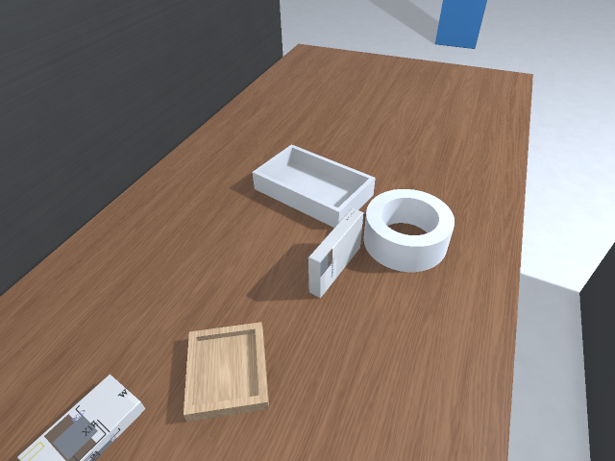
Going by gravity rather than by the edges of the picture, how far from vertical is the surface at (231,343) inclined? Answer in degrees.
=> 90 deg.
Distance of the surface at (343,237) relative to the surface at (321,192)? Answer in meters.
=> 0.171 metres.
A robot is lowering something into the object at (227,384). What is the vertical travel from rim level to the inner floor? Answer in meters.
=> 0.008 metres.
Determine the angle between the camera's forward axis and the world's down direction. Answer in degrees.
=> 46 deg.
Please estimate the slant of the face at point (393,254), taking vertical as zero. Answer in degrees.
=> 0 deg.
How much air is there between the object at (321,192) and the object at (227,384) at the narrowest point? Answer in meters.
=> 0.194 metres.
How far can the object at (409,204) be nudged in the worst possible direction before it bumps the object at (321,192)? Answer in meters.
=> 0.031 metres.
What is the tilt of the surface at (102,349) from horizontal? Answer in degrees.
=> 0 deg.
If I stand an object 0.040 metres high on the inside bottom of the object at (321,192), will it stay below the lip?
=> No.
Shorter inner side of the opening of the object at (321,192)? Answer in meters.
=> 0.086 metres.
